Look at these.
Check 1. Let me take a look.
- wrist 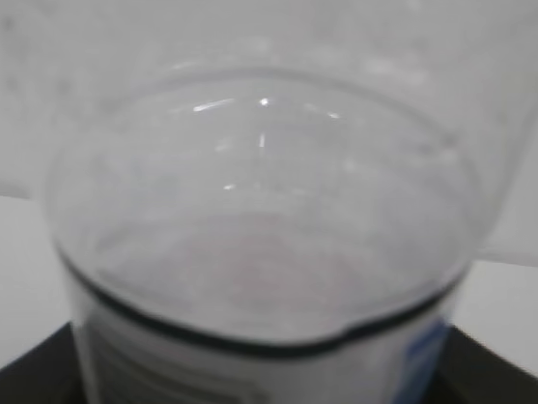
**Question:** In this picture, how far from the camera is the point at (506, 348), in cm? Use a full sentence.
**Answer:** The camera is separated from the point at (506, 348) by 35.0 centimetres.

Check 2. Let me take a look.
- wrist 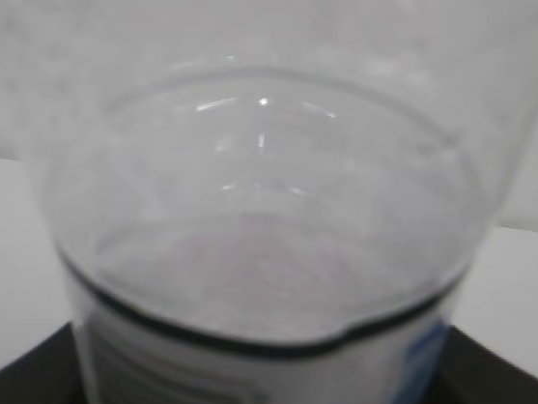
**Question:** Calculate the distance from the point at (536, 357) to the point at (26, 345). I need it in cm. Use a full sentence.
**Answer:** Between the point at (536, 357) and the point at (26, 345), the distance is 29.9 centimetres.

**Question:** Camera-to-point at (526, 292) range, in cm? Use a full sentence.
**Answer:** The camera depth at the point at (526, 292) is 34.7 centimetres.

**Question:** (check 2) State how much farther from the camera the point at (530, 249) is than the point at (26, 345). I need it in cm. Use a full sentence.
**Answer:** The depth gap between the point at (26, 345) and the farther point at (530, 249) is 12.0 centimetres.

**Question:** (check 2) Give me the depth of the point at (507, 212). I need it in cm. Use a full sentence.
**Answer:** The range from the camera to the point at (507, 212) is 42.3 centimetres.

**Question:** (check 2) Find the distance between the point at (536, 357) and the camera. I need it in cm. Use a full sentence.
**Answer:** The camera is separated from the point at (536, 357) by 29.6 centimetres.

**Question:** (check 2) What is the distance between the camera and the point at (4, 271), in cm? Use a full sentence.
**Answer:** Measured from the camera, the point at (4, 271) is 31.4 centimetres away.

